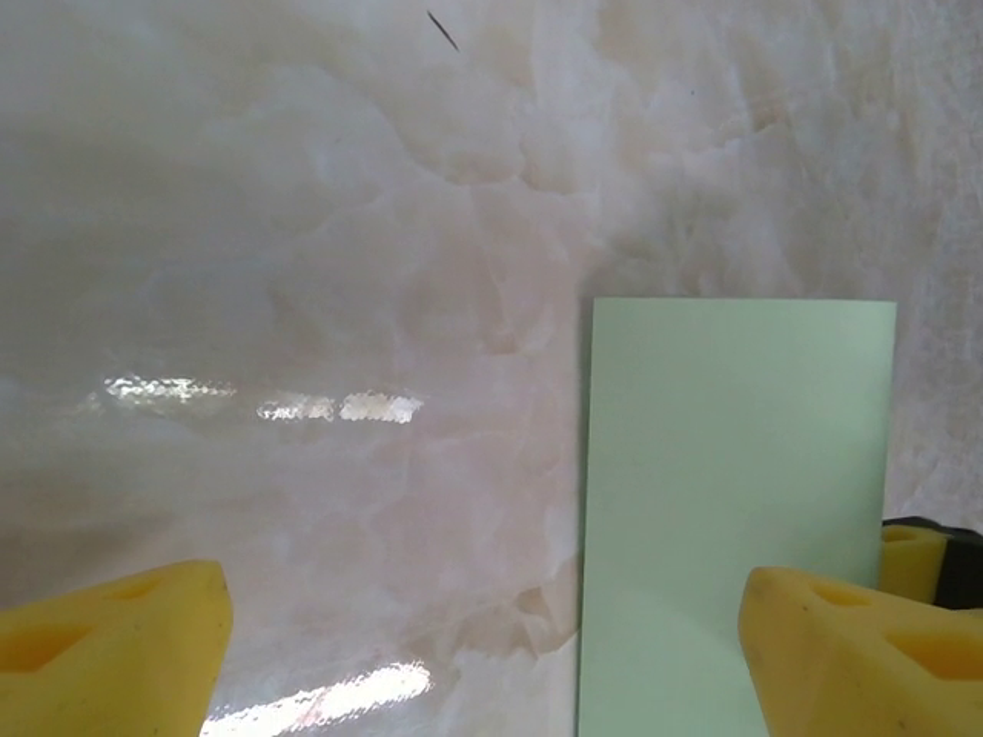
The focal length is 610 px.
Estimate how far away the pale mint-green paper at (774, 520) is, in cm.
15.2
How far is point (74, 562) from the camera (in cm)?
9.8
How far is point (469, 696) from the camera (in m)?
0.15
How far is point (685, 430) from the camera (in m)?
0.16
